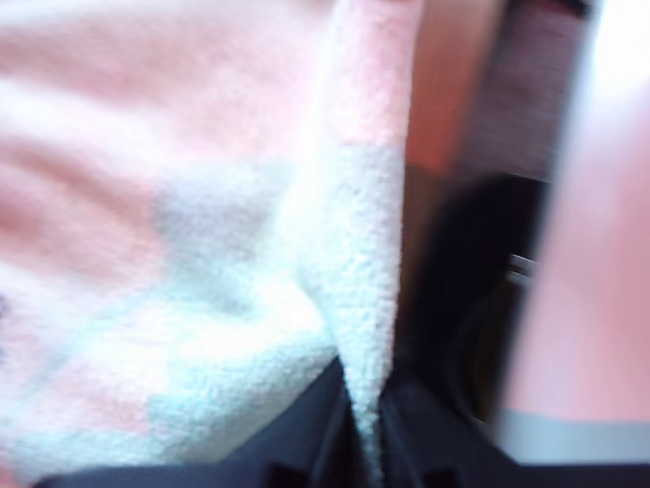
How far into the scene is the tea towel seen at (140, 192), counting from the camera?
6.7 in
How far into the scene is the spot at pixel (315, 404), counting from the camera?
3.9 in
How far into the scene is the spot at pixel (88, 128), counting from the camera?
6.8 in
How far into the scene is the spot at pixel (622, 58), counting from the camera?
6.2 in
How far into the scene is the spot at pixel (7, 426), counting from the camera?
6.2 in
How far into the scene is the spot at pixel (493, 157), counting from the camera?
6.3 in
